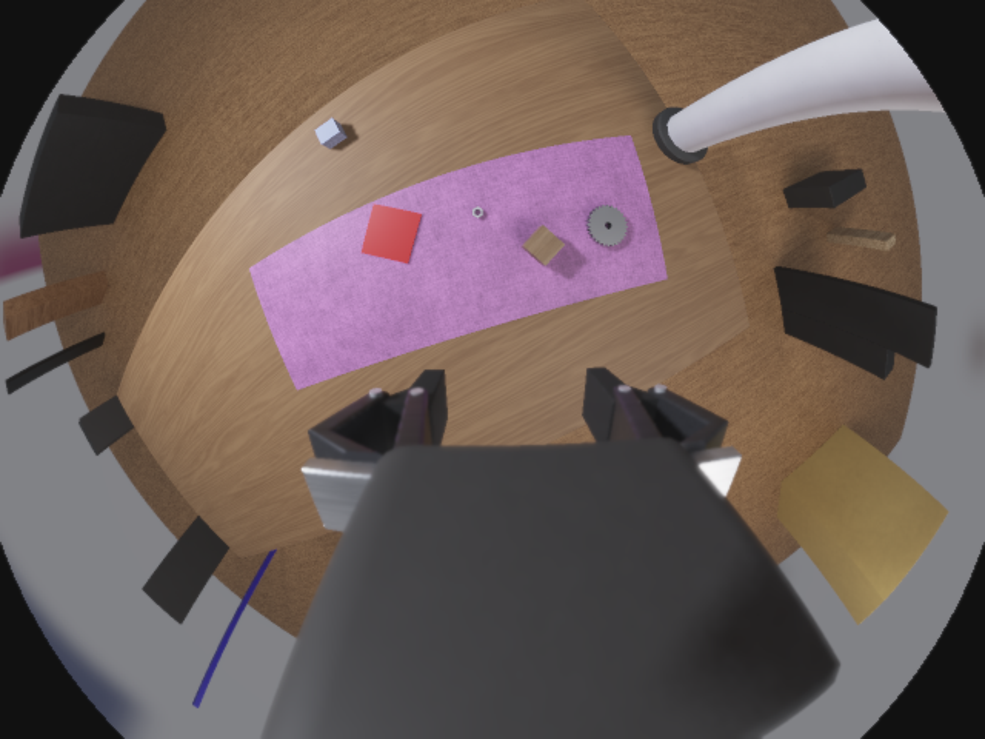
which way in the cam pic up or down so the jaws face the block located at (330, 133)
Nudge it up.
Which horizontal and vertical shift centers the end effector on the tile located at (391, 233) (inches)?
5.6 in left and 3.8 in up, roughly.
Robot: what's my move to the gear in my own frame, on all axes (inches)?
Roughly 5.8 in right, 4.5 in up and 11.3 in forward.
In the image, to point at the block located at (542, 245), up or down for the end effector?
Up from the camera's view.
